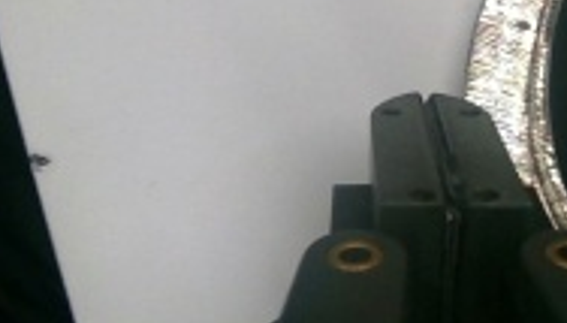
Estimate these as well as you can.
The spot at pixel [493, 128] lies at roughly 8.8 centimeters from the camera.
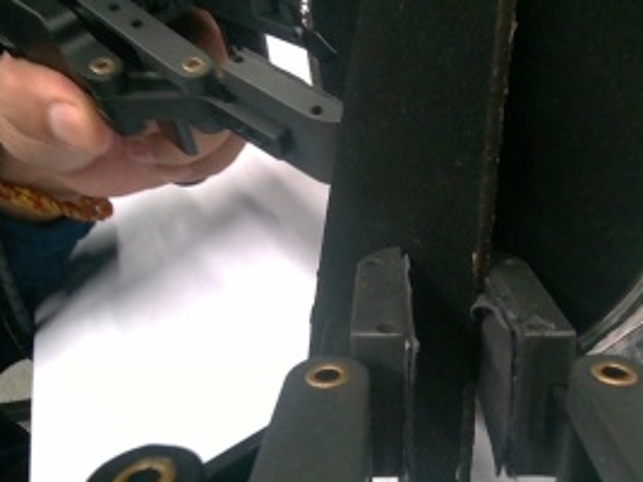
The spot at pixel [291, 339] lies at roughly 19.5 centimeters from the camera.
